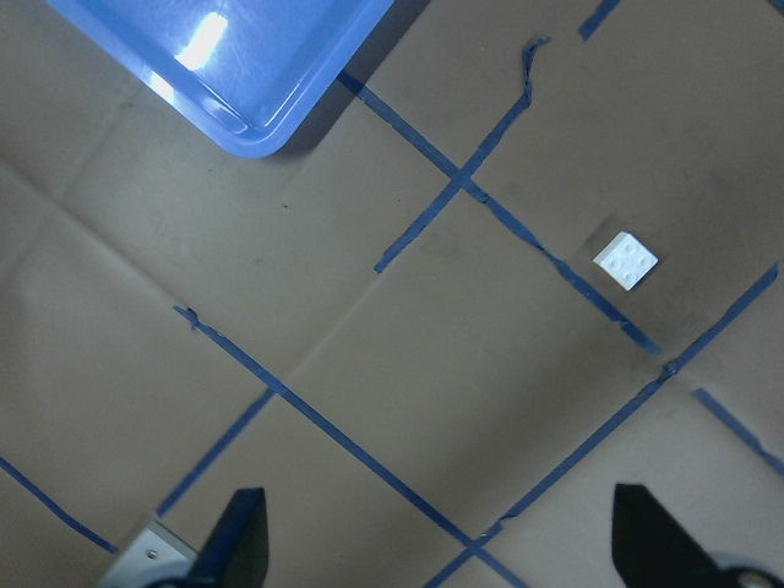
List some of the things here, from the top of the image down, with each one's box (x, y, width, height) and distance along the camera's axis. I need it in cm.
1. blue plastic tray: [49, 0, 344, 157]; 44.6 cm
2. white cube: [593, 232, 65, 60]; 44.4 cm

